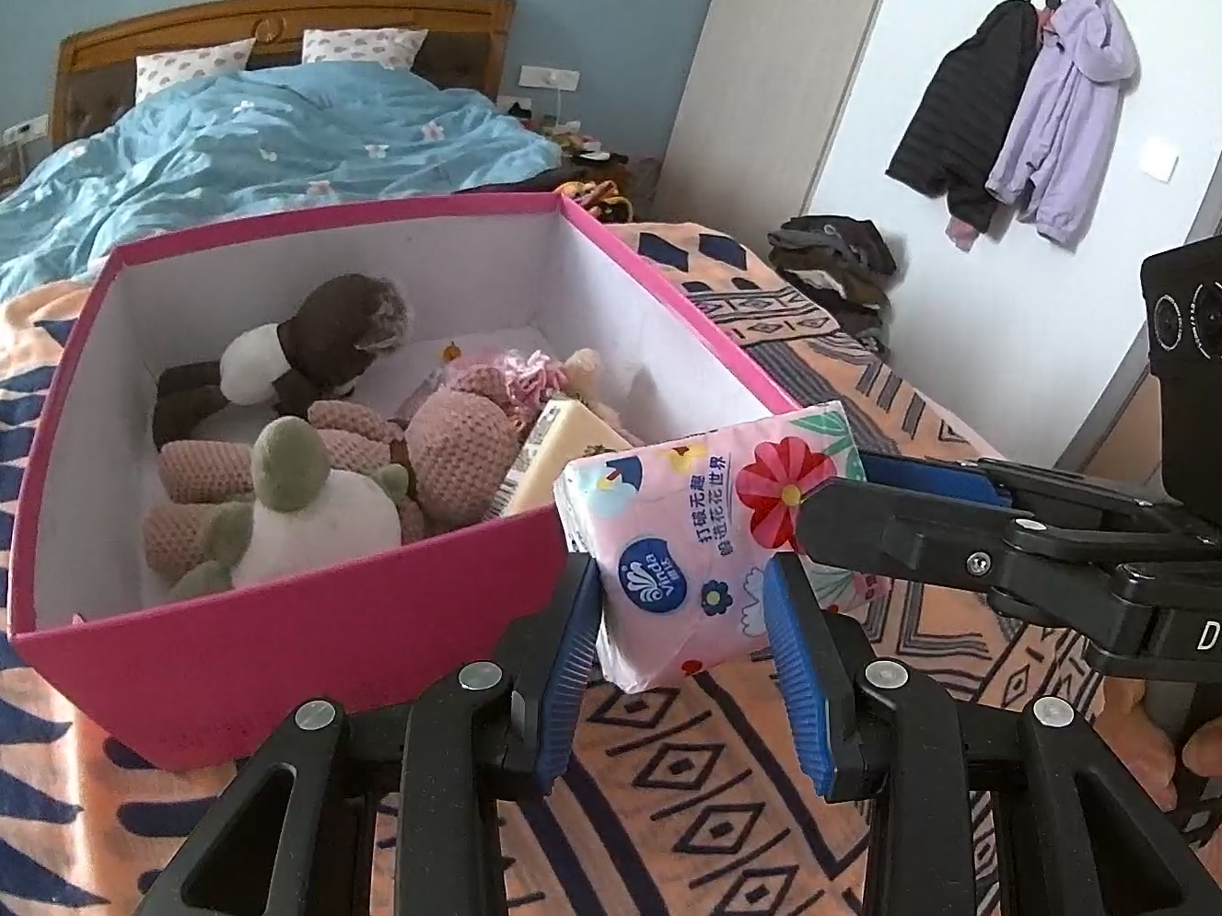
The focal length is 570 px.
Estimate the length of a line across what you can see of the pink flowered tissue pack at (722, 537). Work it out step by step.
Real size ~ 5.2 cm
Edges: (695, 434), (754, 652)
Size in the image = sqrt((754 - 695)**2 + (652 - 434)**2) = 226 px
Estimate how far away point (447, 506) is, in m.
0.222
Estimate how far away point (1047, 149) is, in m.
1.032
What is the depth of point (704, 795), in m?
0.191
